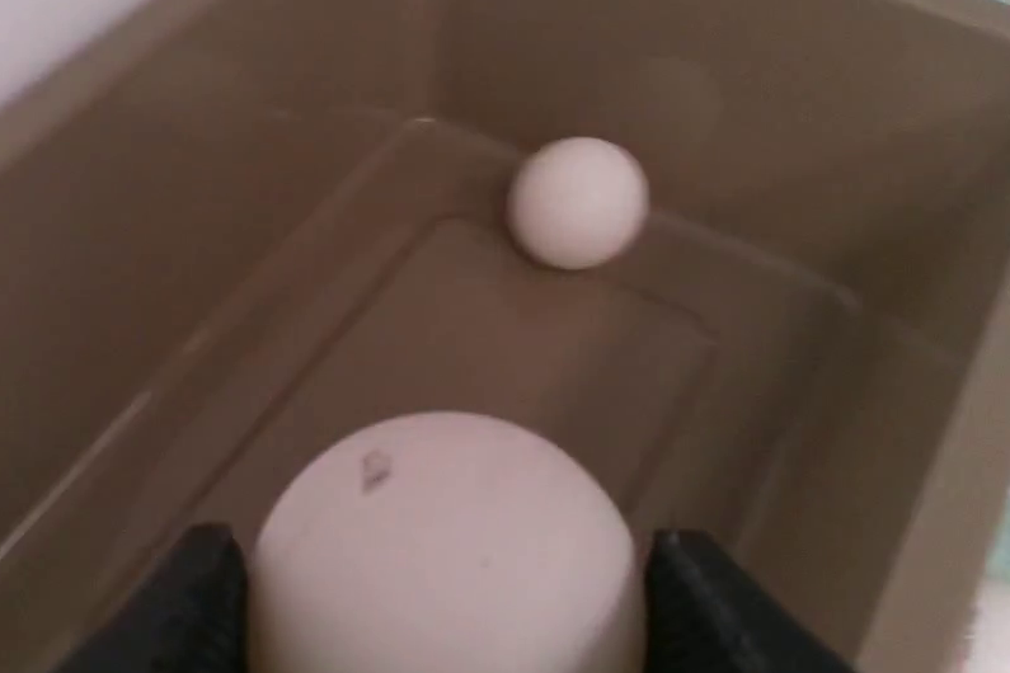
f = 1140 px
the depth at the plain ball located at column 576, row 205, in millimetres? 336
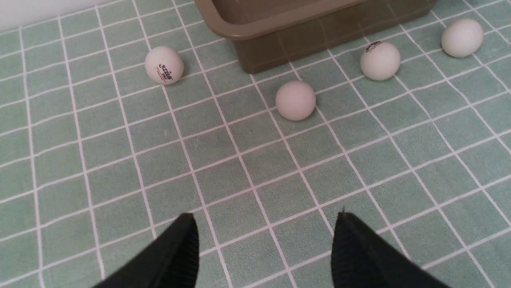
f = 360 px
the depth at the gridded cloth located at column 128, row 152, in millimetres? 359
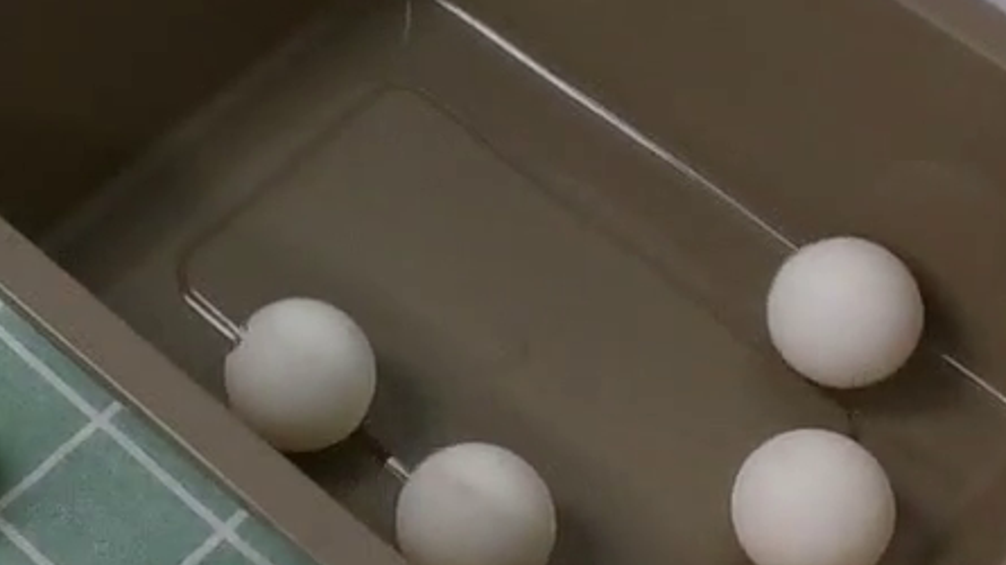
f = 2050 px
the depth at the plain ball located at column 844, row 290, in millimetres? 540
